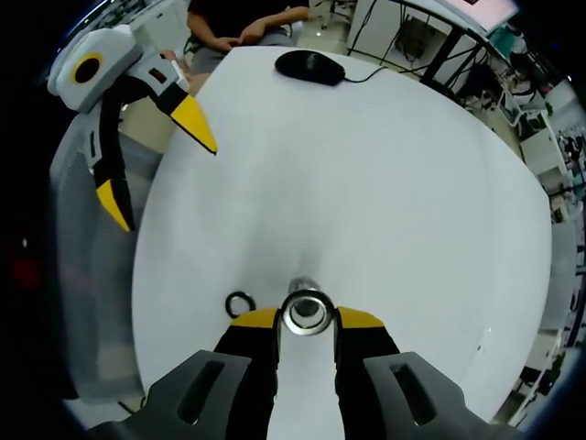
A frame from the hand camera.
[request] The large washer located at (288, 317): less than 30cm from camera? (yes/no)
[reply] Yes
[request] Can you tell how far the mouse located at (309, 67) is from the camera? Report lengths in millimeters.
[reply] Looks like 221mm.
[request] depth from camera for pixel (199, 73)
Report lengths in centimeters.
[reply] Around 47.9cm.
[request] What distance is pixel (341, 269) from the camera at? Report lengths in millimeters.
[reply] Around 201mm.
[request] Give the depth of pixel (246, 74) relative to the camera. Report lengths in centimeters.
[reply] I'd estimate 24.2cm.
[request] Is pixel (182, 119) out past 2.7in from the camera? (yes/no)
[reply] Yes
